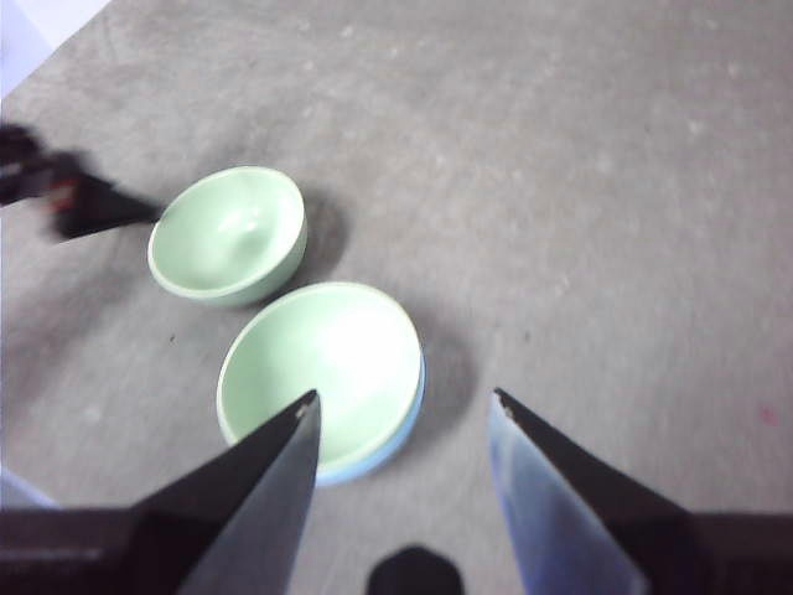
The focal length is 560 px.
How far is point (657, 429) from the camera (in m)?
0.368
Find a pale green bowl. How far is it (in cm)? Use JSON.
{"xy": [227, 242], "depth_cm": 52.1}
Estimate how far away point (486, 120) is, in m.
0.551
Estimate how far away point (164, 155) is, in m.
0.621
